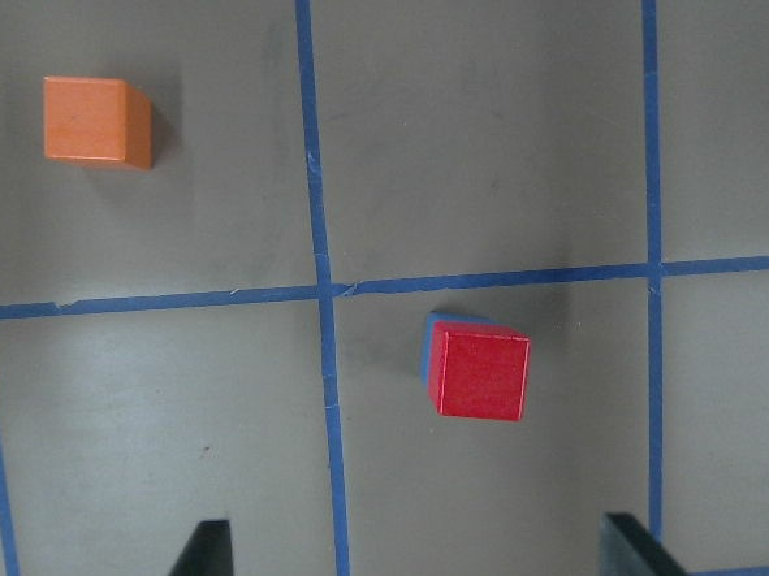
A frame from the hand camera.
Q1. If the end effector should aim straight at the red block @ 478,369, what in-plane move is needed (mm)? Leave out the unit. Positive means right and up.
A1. (+51, +5)

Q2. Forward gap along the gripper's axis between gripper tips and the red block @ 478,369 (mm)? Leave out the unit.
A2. 185

